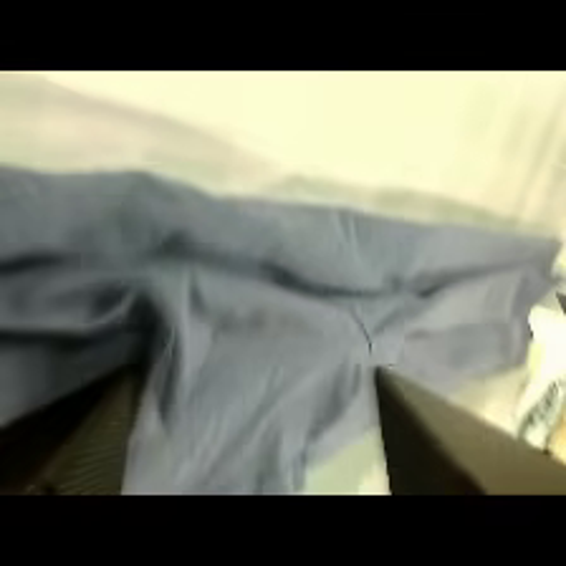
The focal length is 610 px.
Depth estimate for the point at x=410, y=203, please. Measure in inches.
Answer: 13.7
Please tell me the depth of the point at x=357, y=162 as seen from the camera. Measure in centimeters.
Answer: 28.8
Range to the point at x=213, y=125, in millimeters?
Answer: 209
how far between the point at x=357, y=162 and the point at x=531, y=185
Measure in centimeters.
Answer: 28.0
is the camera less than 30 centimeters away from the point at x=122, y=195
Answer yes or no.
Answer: Yes.
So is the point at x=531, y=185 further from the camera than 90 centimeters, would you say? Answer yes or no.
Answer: No.
